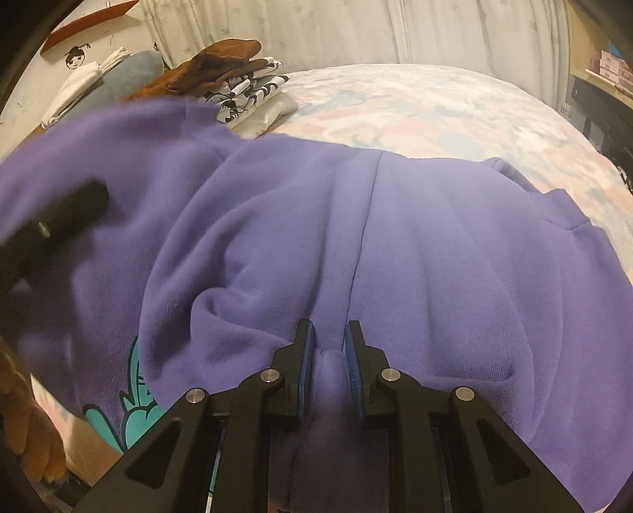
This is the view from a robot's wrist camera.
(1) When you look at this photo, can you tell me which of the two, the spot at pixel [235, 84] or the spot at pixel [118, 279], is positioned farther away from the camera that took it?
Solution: The spot at pixel [235, 84].
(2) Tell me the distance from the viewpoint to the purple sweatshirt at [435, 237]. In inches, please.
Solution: 5.6in.
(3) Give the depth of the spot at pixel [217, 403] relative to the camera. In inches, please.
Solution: 2.7in.
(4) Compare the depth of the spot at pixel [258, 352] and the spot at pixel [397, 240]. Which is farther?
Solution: The spot at pixel [397, 240].
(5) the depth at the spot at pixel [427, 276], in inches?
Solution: 5.2in.
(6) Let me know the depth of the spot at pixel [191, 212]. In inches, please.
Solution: 6.0in.
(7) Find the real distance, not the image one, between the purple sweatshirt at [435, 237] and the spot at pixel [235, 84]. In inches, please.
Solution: 19.9in.
